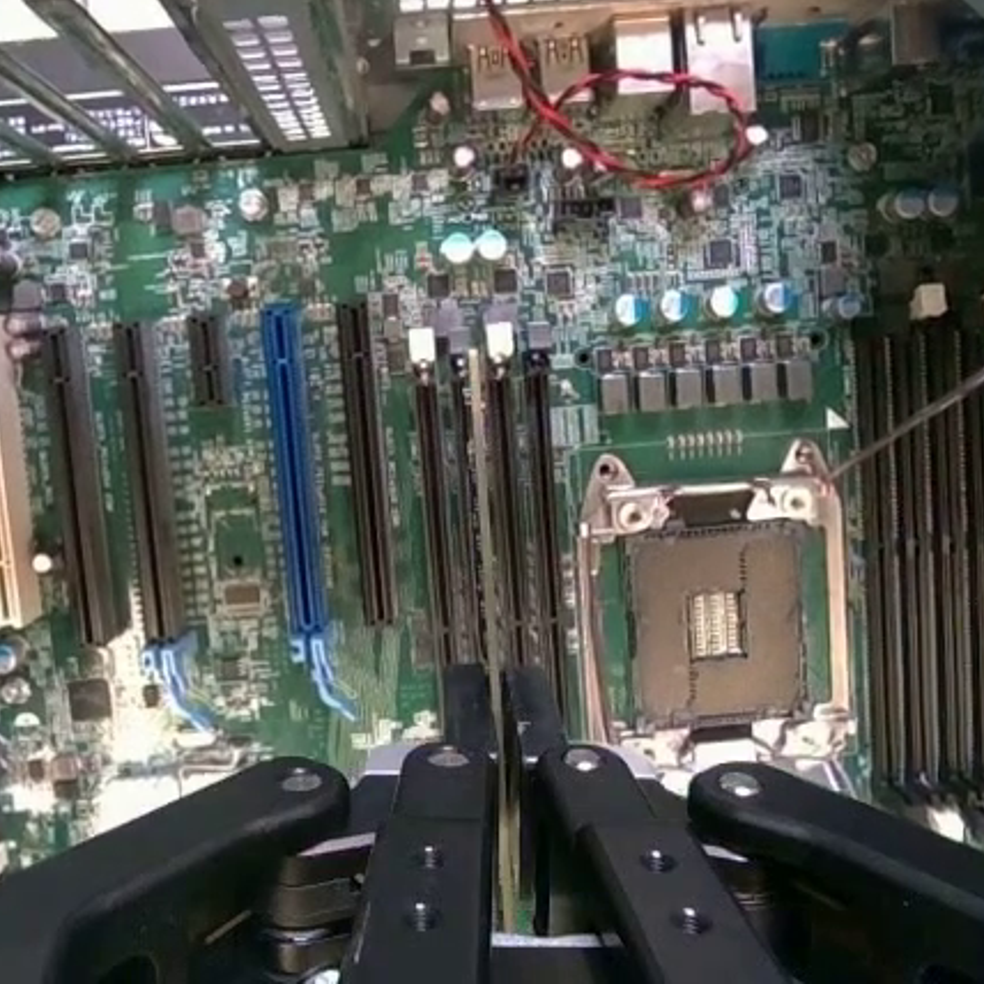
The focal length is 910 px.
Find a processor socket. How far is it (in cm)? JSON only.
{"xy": [702, 617], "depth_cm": 26.2}
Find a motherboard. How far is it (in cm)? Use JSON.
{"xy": [267, 226], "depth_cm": 25.5}
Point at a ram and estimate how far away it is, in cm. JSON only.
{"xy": [486, 541], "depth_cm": 25.5}
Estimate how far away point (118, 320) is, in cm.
25.6
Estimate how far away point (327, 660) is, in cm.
25.4
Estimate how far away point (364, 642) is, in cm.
26.4
